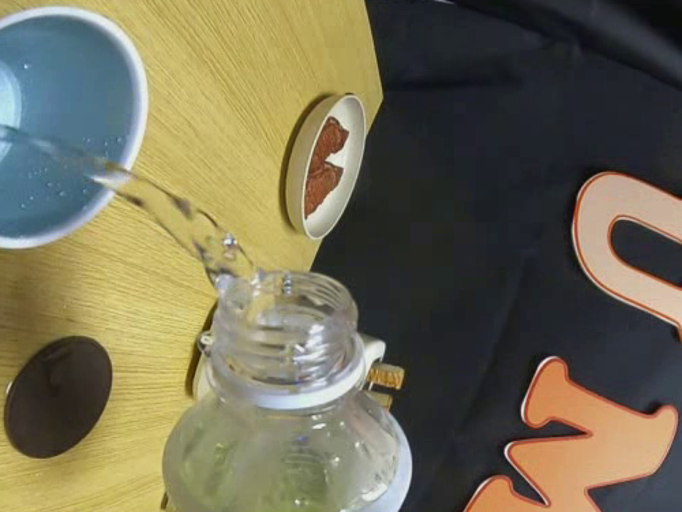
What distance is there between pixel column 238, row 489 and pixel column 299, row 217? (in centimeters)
42 cm
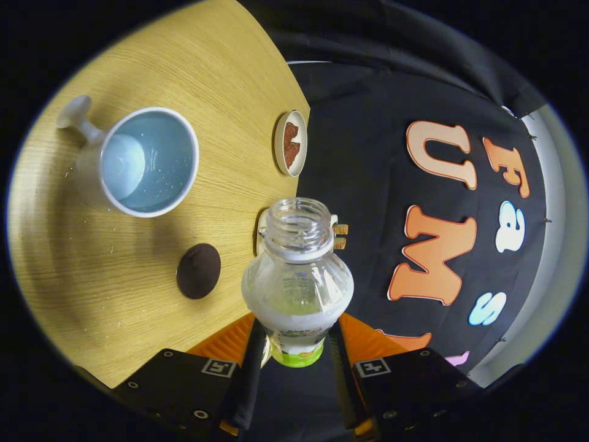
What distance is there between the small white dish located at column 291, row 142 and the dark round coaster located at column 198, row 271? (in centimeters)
44 cm
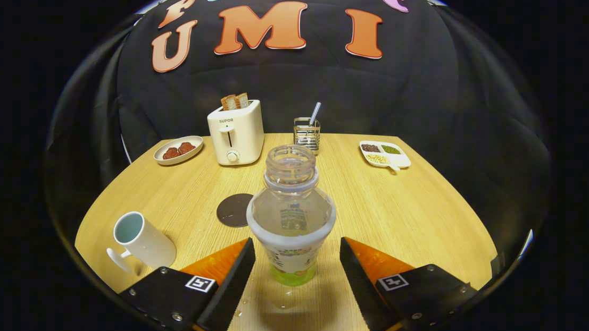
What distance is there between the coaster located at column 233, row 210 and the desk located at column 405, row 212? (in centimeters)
34 cm
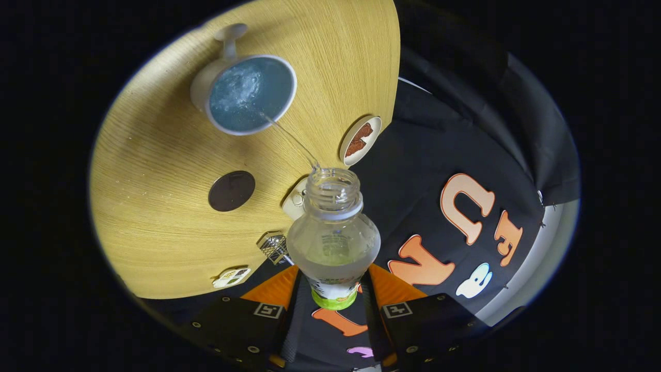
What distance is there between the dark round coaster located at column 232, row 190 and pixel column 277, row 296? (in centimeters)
22 cm
